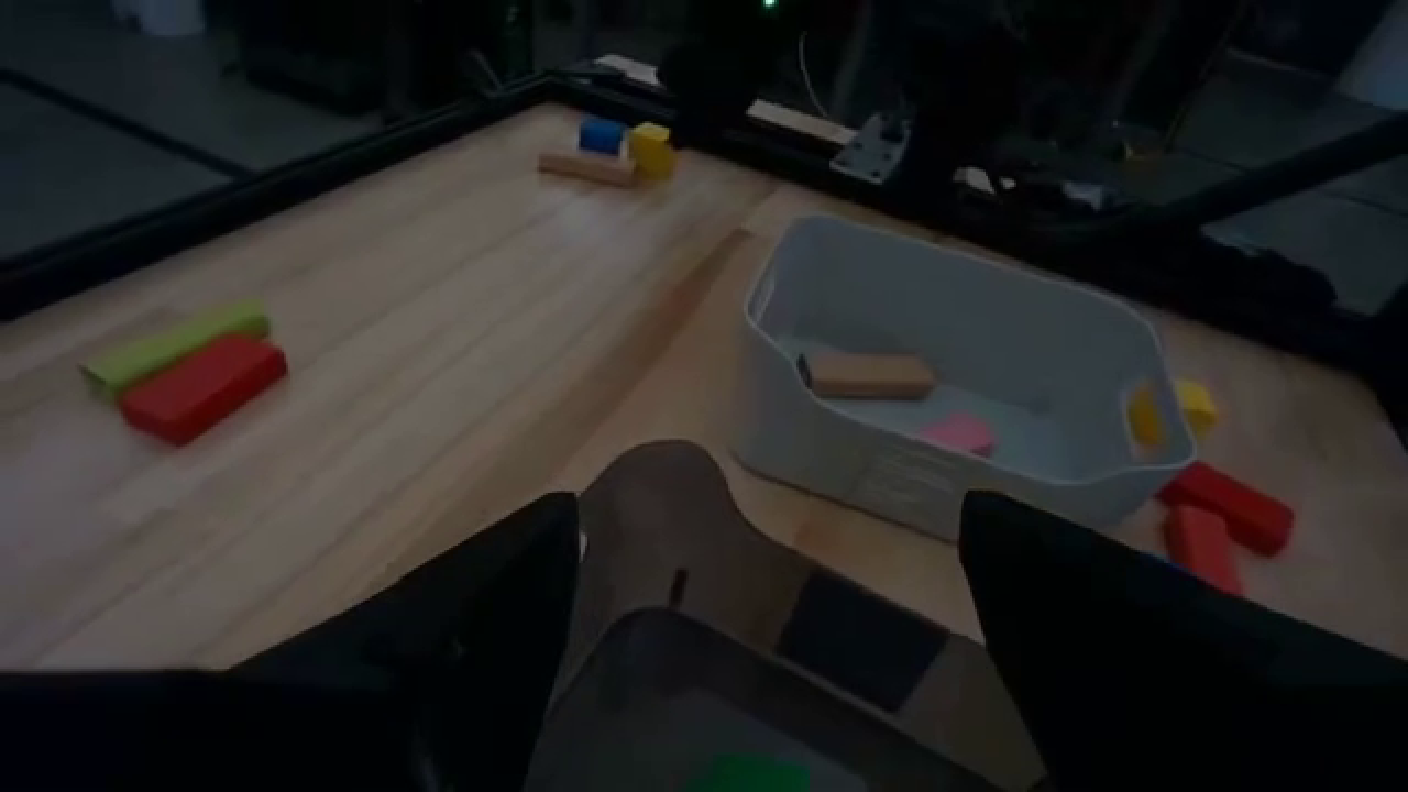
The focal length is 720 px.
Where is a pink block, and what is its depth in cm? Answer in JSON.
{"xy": [971, 432], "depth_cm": 37.8}
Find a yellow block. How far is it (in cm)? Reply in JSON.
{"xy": [652, 152], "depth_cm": 58.5}
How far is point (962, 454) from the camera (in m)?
0.294
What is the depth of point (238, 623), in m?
0.250
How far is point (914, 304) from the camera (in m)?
0.403
